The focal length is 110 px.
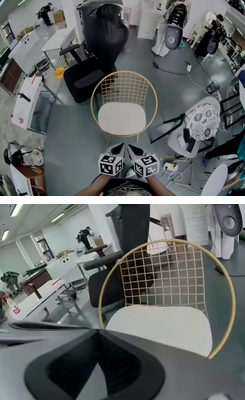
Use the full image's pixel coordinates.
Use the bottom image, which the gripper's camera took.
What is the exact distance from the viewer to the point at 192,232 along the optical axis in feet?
5.730

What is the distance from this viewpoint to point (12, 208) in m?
1.605

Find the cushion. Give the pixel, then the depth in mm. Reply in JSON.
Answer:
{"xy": [161, 326], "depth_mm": 461}

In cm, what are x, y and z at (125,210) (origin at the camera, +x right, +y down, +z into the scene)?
(6.2, -75.5, 77.8)

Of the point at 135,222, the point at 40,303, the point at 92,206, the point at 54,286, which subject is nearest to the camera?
the point at 135,222

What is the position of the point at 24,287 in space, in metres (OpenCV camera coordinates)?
(-2.445, -0.266, 2.247)

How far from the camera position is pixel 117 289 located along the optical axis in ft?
2.614

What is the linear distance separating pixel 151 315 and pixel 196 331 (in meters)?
0.195

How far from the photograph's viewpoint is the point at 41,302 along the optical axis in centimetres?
97.4

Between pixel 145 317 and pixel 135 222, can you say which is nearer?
pixel 145 317

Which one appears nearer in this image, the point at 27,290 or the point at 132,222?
the point at 132,222

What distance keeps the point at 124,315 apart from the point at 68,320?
1.266m

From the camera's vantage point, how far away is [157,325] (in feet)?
1.545

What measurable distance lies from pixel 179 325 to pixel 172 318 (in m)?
0.049

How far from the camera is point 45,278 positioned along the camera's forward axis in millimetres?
2610

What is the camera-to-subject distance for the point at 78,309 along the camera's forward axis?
4.914ft

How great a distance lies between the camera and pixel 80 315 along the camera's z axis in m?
1.535

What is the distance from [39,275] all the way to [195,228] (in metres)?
3.648
